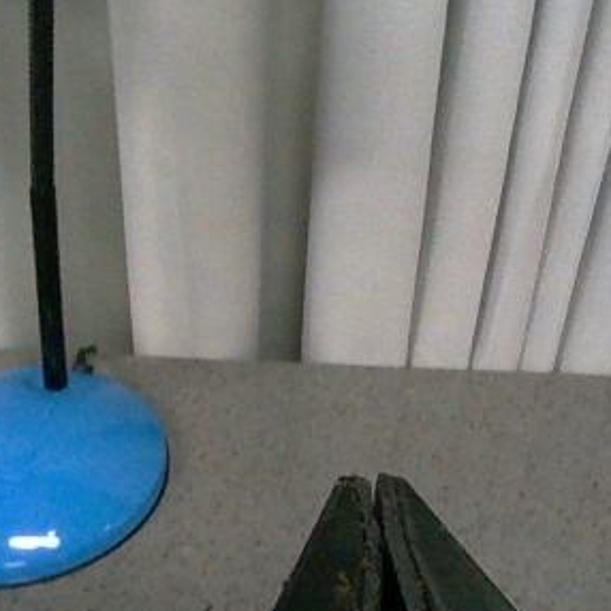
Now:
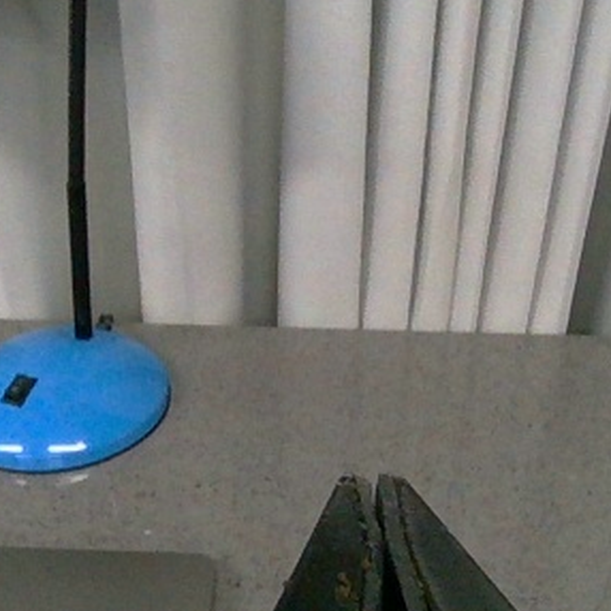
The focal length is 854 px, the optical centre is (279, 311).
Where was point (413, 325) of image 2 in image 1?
[474, 363]
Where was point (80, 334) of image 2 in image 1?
[50, 383]
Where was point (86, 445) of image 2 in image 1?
[58, 539]
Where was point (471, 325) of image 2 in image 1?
[547, 364]
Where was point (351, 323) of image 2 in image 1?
[397, 359]
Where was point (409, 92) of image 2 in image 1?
[496, 69]
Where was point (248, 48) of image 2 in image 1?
[277, 3]
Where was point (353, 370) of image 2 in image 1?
[404, 427]
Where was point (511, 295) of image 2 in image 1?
[602, 329]
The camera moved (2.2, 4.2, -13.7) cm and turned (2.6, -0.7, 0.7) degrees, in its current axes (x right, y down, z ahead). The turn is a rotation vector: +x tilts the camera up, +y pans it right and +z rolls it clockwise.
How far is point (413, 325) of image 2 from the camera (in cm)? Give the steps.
In image 1: (474, 363)
Lens distortion: small
Without the rotation = (474, 363) rotated by (-2.6, 0.7, -0.7) degrees = (487, 400)
Parallax in y = 400 - 325 = 75 px
Pixels from centre = 400 - 311 = 89 px
Depth = (focal length * move down - pixels from centre * move ahead) / parallax = (854 * 4.2 - 89 * (-13.7)) / 75 = (3586.8 - (-1219.3)) / 75 = 4806.1 / 75 = 64.1 cm
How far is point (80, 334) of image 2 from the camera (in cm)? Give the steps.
In image 1: (50, 383)
Lens distortion: small
Without the rotation = (50, 383) rotated by (-2.6, 0.7, -0.7) degrees = (61, 425)
Parallax in y = 425 - 334 = 91 px
Pixels from centre = 425 - 311 = 114 px
Depth = (focal length * move down - pixels from centre * move ahead) / parallax = (854 * 4.2 - 114 * (-13.7)) / 91 = (3586.8 - (-1561.8)) / 91 = 5148.6 / 91 = 56.6 cm
